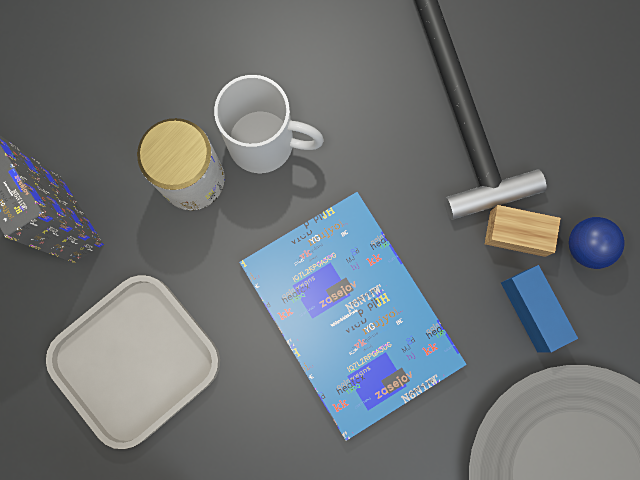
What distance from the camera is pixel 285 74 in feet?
2.716

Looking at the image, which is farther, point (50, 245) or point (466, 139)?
point (466, 139)

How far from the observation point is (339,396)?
2.468ft

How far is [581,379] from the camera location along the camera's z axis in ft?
2.482

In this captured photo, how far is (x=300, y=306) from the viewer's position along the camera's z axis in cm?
76.7

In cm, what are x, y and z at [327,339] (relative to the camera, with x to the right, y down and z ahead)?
(0.8, 10.8, 76.2)

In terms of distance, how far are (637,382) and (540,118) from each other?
31.6 centimetres

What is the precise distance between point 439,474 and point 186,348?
0.306m

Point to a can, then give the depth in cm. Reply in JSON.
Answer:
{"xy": [181, 163], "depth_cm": 69.7}

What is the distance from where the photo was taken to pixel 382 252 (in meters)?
0.777

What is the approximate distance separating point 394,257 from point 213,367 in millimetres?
230

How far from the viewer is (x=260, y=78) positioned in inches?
28.19

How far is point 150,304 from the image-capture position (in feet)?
2.563

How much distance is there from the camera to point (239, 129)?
81.3 centimetres

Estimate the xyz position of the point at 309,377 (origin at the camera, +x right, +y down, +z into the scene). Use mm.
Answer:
(-11, 148, 755)

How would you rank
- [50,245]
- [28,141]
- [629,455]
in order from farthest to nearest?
1. [28,141]
2. [629,455]
3. [50,245]

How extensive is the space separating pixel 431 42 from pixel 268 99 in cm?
20.6

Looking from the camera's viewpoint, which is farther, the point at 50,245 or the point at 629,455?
the point at 629,455

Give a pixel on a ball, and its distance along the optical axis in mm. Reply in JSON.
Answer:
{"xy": [596, 242], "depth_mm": 741}
